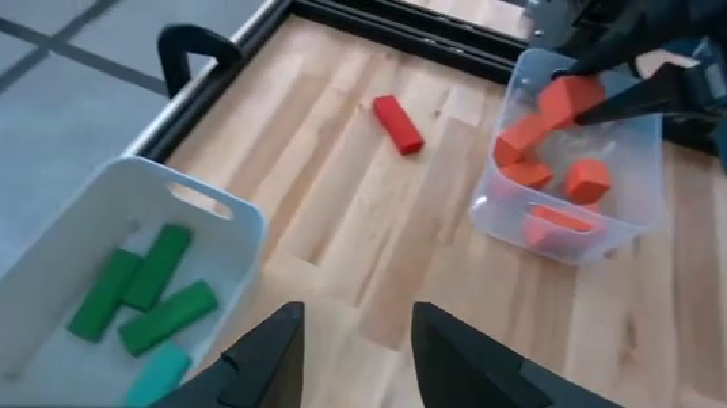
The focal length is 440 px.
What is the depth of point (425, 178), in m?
0.45
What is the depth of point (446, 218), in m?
0.43
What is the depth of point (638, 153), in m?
0.41
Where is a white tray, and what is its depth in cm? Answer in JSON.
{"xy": [228, 251], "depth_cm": 37.9}
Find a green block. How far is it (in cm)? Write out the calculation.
Position in the image: (147, 298)
Edge pixels: (133, 308), (180, 225)
Size in the image = √((180 − 133)² + (308 − 225)²) = 95 px
True size ≈ 8.0 cm
Depth = focal length × true size ÷ size in the image = 440 × 8.0 ÷ 95 = 37.1 cm
